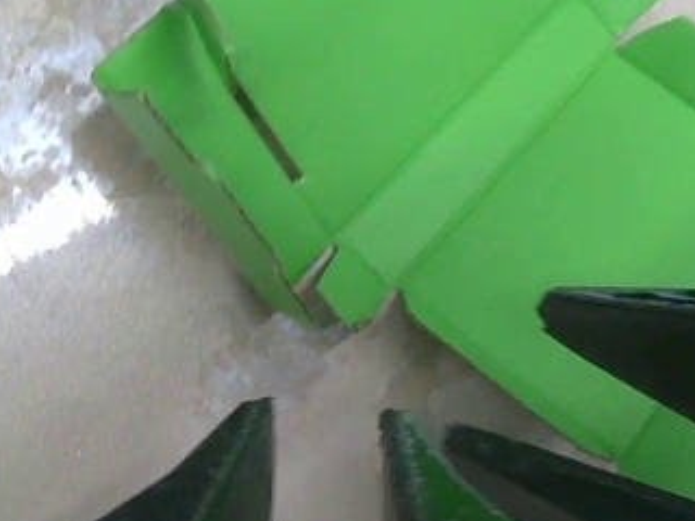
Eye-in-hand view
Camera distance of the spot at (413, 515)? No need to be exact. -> Approx. 93 millimetres
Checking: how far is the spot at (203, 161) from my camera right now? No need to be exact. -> Approx. 195 millimetres
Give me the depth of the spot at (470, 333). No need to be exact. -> Approx. 245 millimetres
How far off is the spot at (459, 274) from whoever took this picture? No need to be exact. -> Approx. 251 millimetres
